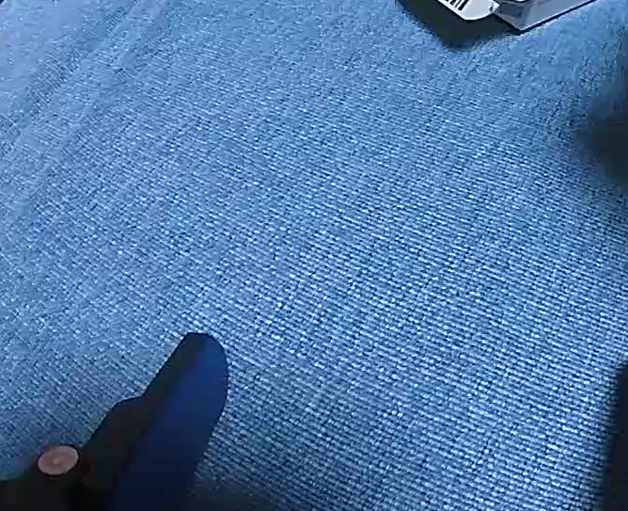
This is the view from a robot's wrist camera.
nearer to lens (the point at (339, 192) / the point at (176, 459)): the point at (176, 459)
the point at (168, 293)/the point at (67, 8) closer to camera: the point at (168, 293)
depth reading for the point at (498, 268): 13 cm
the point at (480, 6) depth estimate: 16 cm
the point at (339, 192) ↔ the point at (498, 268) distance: 5 cm
